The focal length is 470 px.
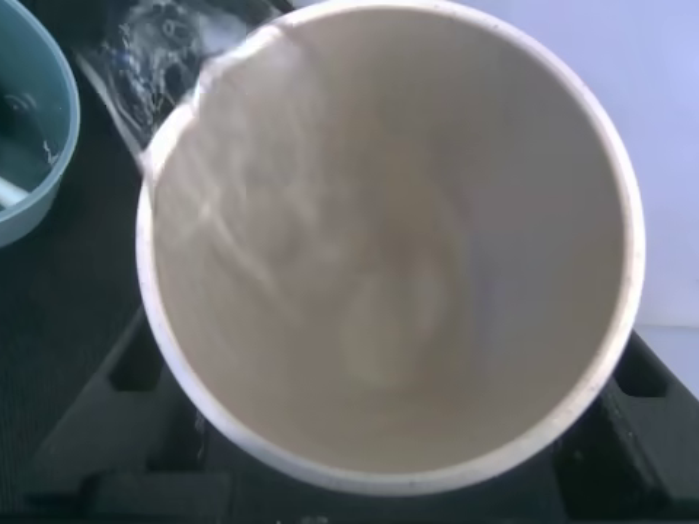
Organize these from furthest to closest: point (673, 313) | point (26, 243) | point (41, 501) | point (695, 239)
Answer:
point (673, 313) > point (695, 239) > point (26, 243) > point (41, 501)

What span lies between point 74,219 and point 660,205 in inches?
14.66

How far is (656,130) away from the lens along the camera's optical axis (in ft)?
1.00

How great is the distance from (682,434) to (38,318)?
0.23 m

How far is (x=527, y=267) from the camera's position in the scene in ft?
0.33

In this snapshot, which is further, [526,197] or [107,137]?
[107,137]

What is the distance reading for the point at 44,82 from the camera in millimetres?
153

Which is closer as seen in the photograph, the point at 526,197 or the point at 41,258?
the point at 526,197

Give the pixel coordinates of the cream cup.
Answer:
(391, 248)

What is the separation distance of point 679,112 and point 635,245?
286mm

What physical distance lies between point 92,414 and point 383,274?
3.13 inches

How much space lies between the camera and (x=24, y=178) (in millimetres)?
203

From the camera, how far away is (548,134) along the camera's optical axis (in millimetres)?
88

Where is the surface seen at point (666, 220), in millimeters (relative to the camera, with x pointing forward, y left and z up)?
(349, -231, 30)

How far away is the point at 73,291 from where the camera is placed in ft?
0.71

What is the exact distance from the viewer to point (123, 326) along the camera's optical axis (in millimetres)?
227

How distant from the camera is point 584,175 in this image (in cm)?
8.3

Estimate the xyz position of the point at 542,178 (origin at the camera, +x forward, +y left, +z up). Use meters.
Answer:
(0.093, -0.037, 0.016)
